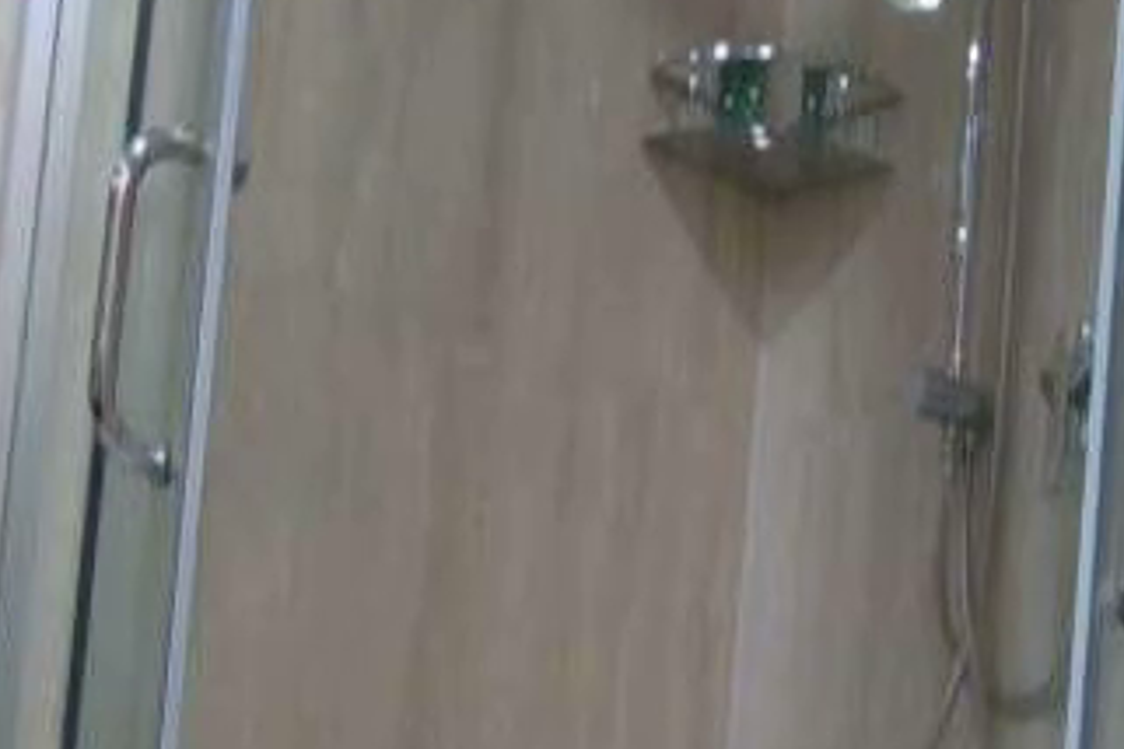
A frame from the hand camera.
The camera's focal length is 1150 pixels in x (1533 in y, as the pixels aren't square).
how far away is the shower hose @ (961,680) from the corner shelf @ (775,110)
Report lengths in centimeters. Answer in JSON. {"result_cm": 57.0}
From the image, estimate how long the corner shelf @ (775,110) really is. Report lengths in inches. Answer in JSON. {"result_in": 10.8}
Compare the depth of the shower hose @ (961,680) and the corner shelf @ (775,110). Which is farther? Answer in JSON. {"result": "corner shelf"}
